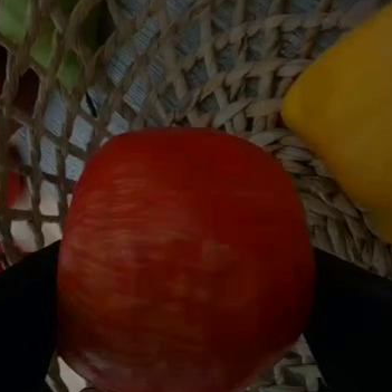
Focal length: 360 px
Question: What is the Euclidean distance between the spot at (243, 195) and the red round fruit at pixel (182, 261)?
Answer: Roughly 2.1 centimeters.

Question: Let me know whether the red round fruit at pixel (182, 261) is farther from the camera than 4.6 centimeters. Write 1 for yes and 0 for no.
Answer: 1

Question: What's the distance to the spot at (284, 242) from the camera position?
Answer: Close to 8.6 centimeters.

